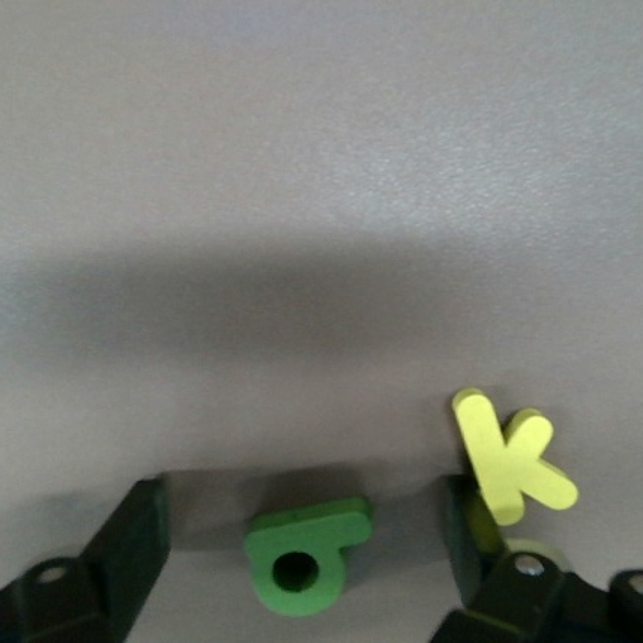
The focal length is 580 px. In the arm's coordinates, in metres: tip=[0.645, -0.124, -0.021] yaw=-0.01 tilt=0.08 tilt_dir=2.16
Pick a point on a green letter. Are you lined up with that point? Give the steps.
Green letter: at (304, 556)
Where the gripper would land: (306, 496)
Offset right in the image ≈ 0.001 m
Offset up in the image ≈ -0.010 m
Image right, in the arm's axes = (cos(yaw), sin(yaw)) = (cos(-0.01), sin(-0.01)) = (1.000, -0.010)
Image up, in the arm's axes = (-sin(yaw), cos(yaw)) = (0.010, 1.000)
Move = offset right × image right + offset up × image up = 0.001 × (1.000, -0.010) + (-0.010) × (0.010, 1.000) = (0.001, -0.010) m
Goal = tip + move = (0.645, -0.124) + (0.001, -0.010) = (0.646, -0.134) m
Distance to move = √(0.001² + (-0.010)²) = 0.010 m
Lined up (within 0.02 m)? 0.010 < 0.02, so yes
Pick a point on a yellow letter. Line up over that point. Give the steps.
Yellow letter: at (514, 460)
Where the gripper would land: (306, 496)
Offset right in the image ≈ 0.053 m
Offset up in the image ≈ 0.019 m
Image right, in the arm's axes = (cos(yaw), sin(yaw)) = (cos(-0.01), sin(-0.01)) = (1.000, -0.010)
Image up, in the arm's axes = (-sin(yaw), cos(yaw)) = (0.010, 1.000)
Move = offset right × image right + offset up × image up = 0.053 × (1.000, -0.010) + 0.019 × (0.010, 1.000) = (0.053, 0.018) m
Goal = tip + move = (0.645, -0.124) + (0.053, 0.018) = (0.698, -0.106) m
Distance to move = √(0.053² + 0.018²) = 0.056 m
Lined up before the move (within 0.02 m)? 0.056 ≥ 0.02, so no
